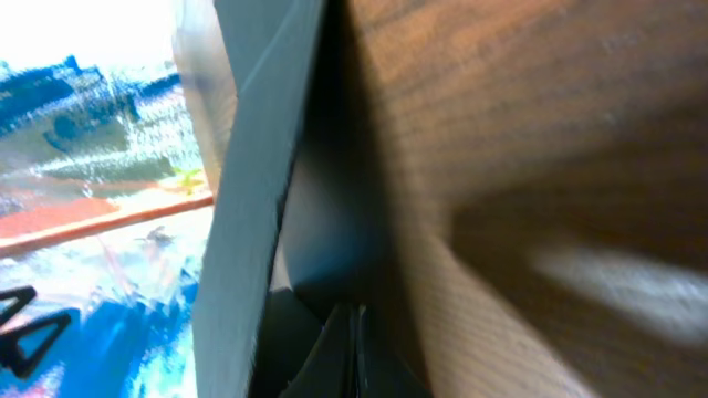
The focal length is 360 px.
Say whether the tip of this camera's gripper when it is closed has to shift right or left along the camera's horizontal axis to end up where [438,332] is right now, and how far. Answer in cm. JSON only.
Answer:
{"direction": "right", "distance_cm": 2.8}

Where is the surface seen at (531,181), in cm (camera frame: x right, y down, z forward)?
(3.5, -0.3, 6.9)

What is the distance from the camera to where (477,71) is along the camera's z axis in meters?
0.074

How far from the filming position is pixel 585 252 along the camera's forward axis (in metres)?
0.063

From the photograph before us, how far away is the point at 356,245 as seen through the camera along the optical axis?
15.5cm

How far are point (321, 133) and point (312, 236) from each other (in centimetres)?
7.4

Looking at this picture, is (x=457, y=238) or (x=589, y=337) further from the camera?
(x=457, y=238)

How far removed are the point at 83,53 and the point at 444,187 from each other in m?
0.999

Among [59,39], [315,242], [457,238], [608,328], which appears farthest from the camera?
[59,39]

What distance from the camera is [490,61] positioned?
0.070 meters

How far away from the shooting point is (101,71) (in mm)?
818

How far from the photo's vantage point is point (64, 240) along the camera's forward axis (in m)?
0.807

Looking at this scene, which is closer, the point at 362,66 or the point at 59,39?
the point at 362,66

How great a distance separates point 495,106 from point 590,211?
26 millimetres

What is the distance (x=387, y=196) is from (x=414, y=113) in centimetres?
3.3

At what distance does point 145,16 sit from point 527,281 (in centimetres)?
102.9

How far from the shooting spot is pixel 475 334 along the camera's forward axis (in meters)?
0.098

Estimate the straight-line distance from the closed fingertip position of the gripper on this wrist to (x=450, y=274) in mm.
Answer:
32

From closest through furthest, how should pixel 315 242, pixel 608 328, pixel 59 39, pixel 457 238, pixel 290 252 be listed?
1. pixel 608 328
2. pixel 457 238
3. pixel 315 242
4. pixel 290 252
5. pixel 59 39

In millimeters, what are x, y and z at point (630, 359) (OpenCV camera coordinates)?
(48, 28, 61)

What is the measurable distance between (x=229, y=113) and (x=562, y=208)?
1.112 ft

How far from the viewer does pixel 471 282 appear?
3.68 inches

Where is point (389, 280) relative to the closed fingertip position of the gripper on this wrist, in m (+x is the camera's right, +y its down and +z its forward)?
(0.015, -0.004, 0.041)

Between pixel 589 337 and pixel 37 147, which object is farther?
pixel 37 147

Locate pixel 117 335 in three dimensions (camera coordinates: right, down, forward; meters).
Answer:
(-0.559, 0.332, 0.853)

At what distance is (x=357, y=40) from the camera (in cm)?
11.1

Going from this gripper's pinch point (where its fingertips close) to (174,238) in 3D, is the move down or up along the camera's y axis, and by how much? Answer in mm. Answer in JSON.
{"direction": "down", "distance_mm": 68}
